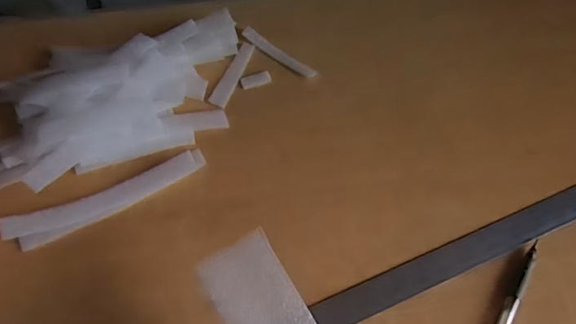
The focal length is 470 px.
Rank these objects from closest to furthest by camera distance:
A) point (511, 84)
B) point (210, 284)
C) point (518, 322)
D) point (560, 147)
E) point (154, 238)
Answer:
point (210, 284), point (518, 322), point (154, 238), point (560, 147), point (511, 84)

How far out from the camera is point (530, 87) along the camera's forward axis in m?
0.571

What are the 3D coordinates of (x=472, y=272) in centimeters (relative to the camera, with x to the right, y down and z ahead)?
(16.7, 10.1, 43.5)

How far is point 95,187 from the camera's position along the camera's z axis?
47.5 cm

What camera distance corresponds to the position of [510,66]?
582mm

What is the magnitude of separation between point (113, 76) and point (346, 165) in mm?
269

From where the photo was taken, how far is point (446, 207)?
0.470 m

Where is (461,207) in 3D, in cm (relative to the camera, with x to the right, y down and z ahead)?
(17.0, 4.5, 47.1)

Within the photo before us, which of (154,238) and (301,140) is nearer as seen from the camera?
(154,238)

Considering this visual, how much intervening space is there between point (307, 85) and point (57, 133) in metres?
0.280

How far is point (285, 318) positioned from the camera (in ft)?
1.046

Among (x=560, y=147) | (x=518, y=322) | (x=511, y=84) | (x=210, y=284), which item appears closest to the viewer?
(x=210, y=284)

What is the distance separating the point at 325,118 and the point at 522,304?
10.45 inches

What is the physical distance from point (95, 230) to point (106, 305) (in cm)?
7.6

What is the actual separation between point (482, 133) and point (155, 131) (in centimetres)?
36.0

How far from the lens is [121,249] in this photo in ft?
1.470

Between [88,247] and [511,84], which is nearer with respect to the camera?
[88,247]

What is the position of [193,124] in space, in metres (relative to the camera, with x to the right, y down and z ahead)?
(-0.105, -0.041, 0.515)

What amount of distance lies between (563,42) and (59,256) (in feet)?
2.042

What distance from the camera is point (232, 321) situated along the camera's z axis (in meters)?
0.316

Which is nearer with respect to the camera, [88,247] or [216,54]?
[88,247]

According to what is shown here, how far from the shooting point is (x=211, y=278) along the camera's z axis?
1.060 ft

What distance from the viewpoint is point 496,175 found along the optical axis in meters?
0.494
